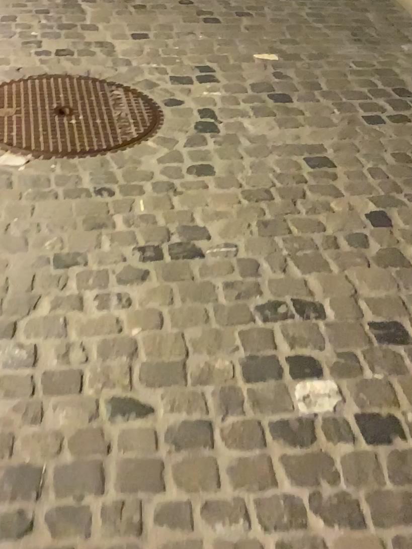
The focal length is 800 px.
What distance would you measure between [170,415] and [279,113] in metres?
1.61

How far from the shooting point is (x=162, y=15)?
3.82 meters

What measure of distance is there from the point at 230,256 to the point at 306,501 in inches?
31.0

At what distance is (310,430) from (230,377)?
21 cm

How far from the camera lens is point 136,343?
1842mm

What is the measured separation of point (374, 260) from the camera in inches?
85.0

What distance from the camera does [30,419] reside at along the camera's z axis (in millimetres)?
1639

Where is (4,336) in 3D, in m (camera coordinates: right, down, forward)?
(-0.47, 0.14, 1.85)

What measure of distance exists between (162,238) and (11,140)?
31.0 inches

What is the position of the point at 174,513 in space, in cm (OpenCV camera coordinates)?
(-6, 43, 148)

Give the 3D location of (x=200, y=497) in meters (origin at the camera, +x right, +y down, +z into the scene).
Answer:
(-0.01, 0.41, 1.51)

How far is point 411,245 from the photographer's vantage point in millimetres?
2229

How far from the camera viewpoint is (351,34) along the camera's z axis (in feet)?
12.3

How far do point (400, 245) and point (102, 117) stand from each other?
1.21 m

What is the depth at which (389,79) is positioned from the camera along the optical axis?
330 cm

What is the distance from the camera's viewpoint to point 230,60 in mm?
3391

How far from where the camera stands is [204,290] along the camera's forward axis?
6.60 ft
